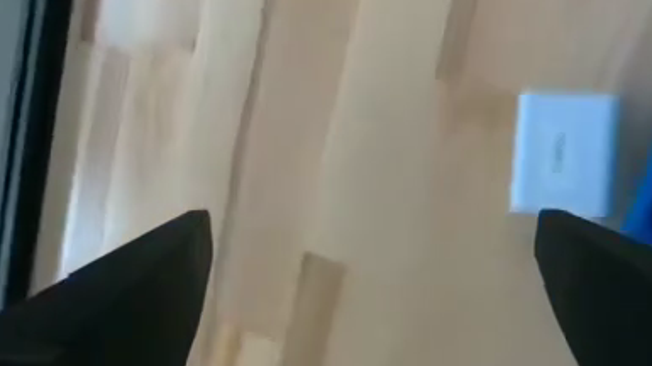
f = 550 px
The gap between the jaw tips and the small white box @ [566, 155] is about 5.0 inches.
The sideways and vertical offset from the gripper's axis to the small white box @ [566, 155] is 3.2 inches to the right and 0.9 inches down.
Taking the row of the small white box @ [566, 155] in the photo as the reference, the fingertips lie below it.
